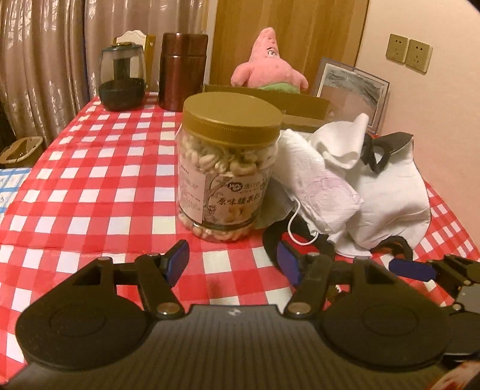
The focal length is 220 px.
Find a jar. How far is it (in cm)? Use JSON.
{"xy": [227, 137], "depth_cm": 16.8}
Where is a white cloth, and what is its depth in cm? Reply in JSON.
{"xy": [329, 202], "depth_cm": 21.0}
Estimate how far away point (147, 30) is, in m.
1.075
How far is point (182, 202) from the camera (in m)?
0.232
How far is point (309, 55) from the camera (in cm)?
59.1
